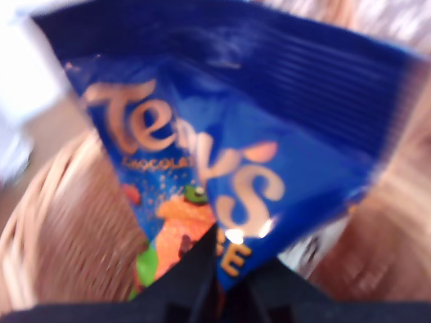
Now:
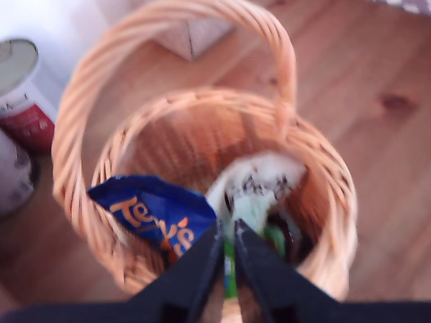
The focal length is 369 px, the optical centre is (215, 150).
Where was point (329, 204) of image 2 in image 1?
[425, 277]
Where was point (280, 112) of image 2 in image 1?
hidden
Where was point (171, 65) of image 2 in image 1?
hidden
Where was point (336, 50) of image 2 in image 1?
hidden
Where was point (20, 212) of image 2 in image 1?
out of view
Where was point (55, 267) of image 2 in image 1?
out of view
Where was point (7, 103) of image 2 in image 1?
out of view
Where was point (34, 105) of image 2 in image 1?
out of view
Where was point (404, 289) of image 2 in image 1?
out of view
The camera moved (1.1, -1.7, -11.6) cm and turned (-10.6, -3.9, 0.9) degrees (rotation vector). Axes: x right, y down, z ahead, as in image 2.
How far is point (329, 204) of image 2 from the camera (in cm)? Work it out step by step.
In image 1: (425, 277)
Lens distortion: small
Without the rotation = (425, 277) rotated by (10.6, 3.9, -0.9) degrees = (451, 205)
Shift in x = 451 − 329 = 122 px
Pixels from centre = 451 − 215 = 236 px
Depth = (focal length × move right − pixels from centre × move ahead) / shift = (369 × 1.1 − 236 × (-11.6)) / 122 = (405.9 − (-2737.6)) / 122 = 3143.5 / 122 = 25.8 cm
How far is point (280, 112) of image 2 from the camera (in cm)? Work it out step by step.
In image 1: hidden, so can't triangulate
Estimated depth ≈ 28.8 cm
